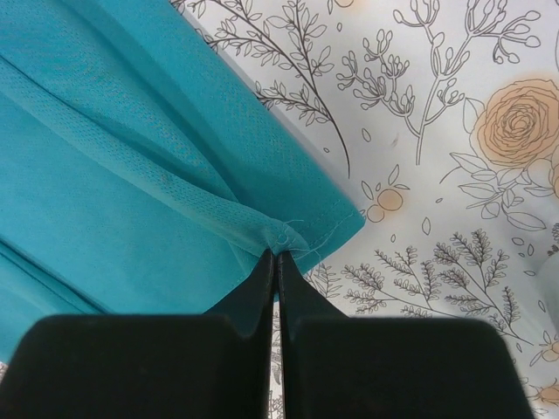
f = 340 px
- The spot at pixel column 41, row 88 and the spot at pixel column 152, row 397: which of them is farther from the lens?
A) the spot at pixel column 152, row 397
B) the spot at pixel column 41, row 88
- B) the spot at pixel column 41, row 88
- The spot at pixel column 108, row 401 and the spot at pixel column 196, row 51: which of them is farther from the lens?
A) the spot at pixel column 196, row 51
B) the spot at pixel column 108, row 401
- A) the spot at pixel column 196, row 51
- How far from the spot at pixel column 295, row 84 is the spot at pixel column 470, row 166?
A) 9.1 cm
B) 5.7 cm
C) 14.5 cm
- A) 9.1 cm
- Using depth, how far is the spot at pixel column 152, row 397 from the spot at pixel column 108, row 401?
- 0.4 cm
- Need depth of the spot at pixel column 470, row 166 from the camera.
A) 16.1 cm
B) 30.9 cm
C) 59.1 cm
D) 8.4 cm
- A) 16.1 cm
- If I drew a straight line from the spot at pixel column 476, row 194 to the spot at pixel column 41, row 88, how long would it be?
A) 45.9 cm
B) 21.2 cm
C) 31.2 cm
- B) 21.2 cm
